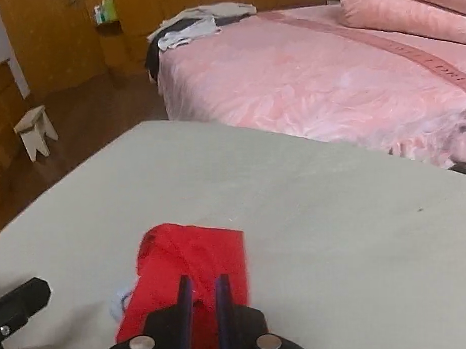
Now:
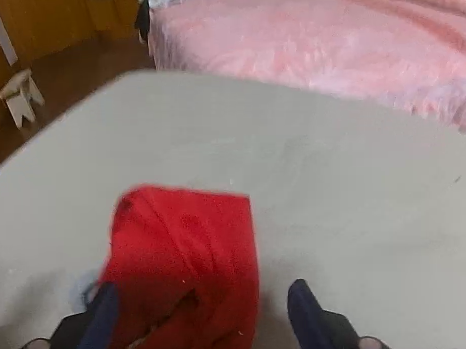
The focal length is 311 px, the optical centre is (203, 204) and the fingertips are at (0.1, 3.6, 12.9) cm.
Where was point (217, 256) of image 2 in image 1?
[221, 275]
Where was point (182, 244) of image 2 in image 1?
[195, 266]
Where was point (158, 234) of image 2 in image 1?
[177, 259]
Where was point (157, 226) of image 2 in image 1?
[177, 253]
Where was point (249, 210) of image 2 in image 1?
[242, 240]
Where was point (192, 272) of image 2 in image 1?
[203, 286]
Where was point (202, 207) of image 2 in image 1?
[207, 239]
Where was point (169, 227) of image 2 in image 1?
[183, 253]
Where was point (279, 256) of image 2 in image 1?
[271, 277]
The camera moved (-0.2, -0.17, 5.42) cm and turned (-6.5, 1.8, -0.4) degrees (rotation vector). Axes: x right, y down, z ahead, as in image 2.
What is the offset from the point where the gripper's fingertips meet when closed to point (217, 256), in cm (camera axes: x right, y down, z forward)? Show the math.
Match in image 1: (221, 275)
Lens distortion: small
With the camera's turn undone = (221, 275) rotated by (6.5, -1.8, 0.4) degrees = (211, 239)
Parallax in y = 239 - 256 = -17 px
Pixels from centre = 239 - 204 = 35 px
Depth = (focal length * move down - pixels from centre * move ahead) / parallax = (311 * (-0.17) - 35 * 5.42) / (-17) = (-52.87 - 189.7) / (-17) = -242.57 / (-17) = 14.3 cm
Right of the camera = (x - centre x) * depth / focal length = (217 - 203) * 14.3 / 311 = 0.6 cm
Down from the camera = (y - centre y) * depth / focal length = (256 - 204) * 14.3 / 311 = 2.4 cm
Offset = (right, down, depth) - fingertips = (0.6, 2.4, 14.3) - (0.1, 3.6, 12.9) = (0.5, -1.2, 1.4) cm
Is that point where the fingertips would close? no
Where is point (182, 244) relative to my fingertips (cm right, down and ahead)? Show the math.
Match in image 1: (195, 266)
Lens distortion: too large to triangulate
Estimated depth ~ 13.8 cm
Right of the camera = (x - centre x) * depth / focal length = (182 - 203) * 13.8 / 311 = -0.9 cm
Down from the camera = (y - centre y) * depth / focal length = (244 - 204) * 13.8 / 311 = 1.8 cm
Offset = (right, down, depth) - fingertips = (-0.9, 1.8, 13.8) - (0.1, 3.6, 12.9) = (-1.0, -1.8, 0.9) cm
Is that point where the fingertips would close? maybe
